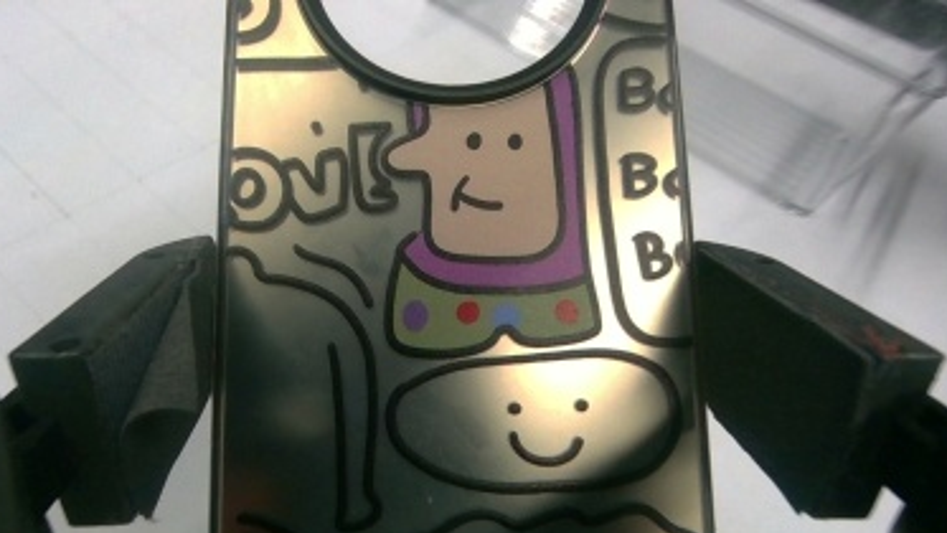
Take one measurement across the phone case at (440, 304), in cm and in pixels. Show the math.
Physical size ≈ 7.2 cm
Endpoints: (222, 304), (689, 304)
Size in pixels = 689 - 222 = 467 px
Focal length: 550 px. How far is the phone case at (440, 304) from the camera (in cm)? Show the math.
Depth = focal length * physical size / size in pixels = 550 * 7.2 / 467 = 8.5 cm
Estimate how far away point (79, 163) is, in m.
0.223
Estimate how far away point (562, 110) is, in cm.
8.9
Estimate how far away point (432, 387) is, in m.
0.082
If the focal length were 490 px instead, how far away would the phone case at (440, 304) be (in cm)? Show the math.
Depth = focal length * physical size / size in pixels = 490 * 7.2 / 467 = 7.6 cm
